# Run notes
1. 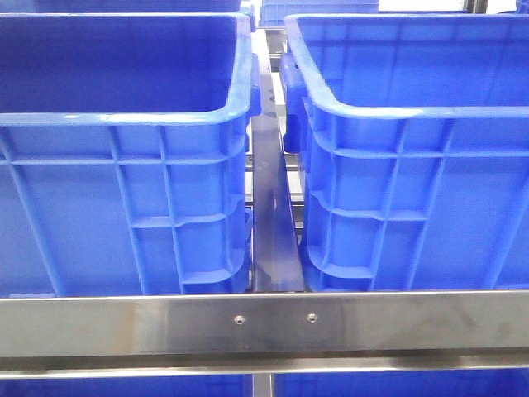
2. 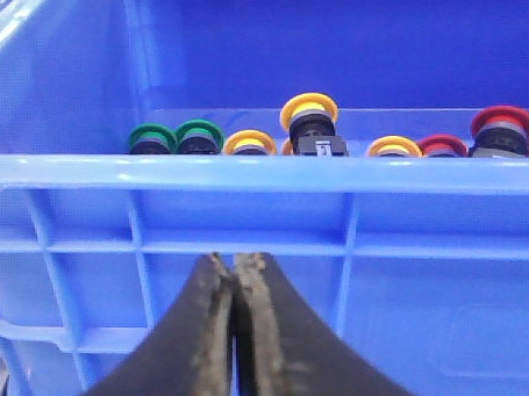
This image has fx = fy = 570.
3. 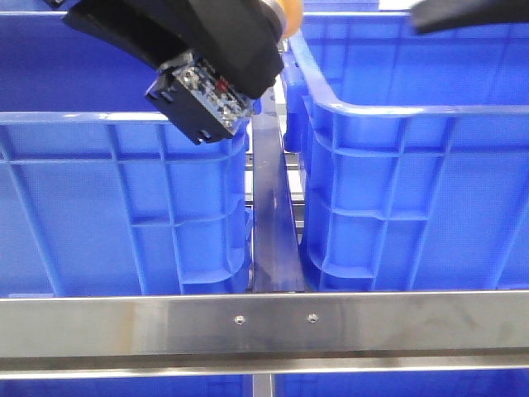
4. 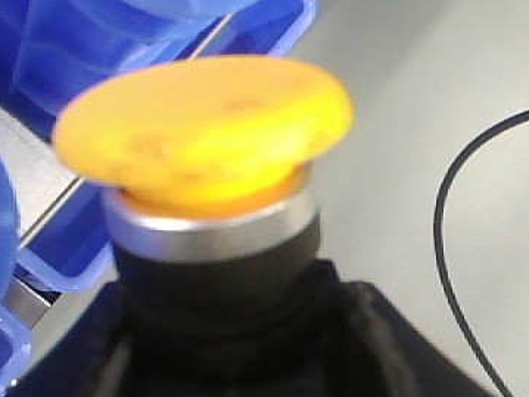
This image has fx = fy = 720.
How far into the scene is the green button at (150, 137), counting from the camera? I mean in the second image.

The green button at (150, 137) sits 39.9 cm from the camera.

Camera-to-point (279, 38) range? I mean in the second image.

The range from the camera to point (279, 38) is 44.9 cm.

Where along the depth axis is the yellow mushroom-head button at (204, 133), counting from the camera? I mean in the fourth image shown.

The depth of the yellow mushroom-head button at (204, 133) is 9.1 cm.

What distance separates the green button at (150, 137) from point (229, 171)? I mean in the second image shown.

Measured in 3D, the distance from the green button at (150, 137) to point (229, 171) is 24.8 cm.

